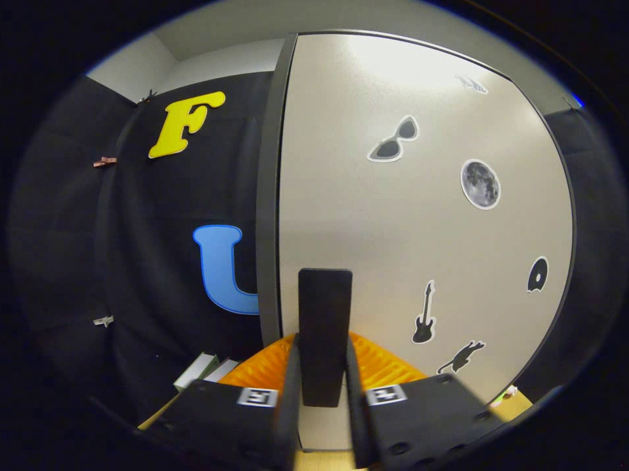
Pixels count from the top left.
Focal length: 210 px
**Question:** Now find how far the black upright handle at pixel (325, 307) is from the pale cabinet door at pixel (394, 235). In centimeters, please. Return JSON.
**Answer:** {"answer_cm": 6.8}

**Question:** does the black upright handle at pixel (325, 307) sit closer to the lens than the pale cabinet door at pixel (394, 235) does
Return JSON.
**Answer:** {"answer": true}

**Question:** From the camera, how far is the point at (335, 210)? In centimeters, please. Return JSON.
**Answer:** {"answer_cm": 13.4}

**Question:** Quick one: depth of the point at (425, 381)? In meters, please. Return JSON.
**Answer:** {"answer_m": 0.056}

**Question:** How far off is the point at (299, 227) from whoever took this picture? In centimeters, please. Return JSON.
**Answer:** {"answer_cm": 13.6}

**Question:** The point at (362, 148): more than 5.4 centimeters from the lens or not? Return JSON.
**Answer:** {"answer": true}

